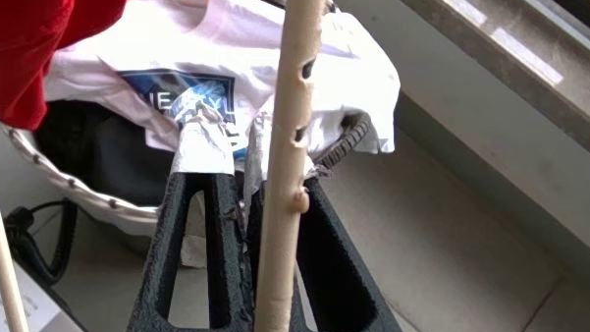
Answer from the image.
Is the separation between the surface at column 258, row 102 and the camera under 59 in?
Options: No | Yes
Yes
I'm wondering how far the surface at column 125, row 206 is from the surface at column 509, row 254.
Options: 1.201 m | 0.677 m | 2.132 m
0.677 m
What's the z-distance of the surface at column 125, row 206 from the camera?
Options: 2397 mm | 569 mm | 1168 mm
569 mm
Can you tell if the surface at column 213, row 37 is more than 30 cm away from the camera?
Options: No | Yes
Yes
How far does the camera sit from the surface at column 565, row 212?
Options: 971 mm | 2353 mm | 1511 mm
971 mm
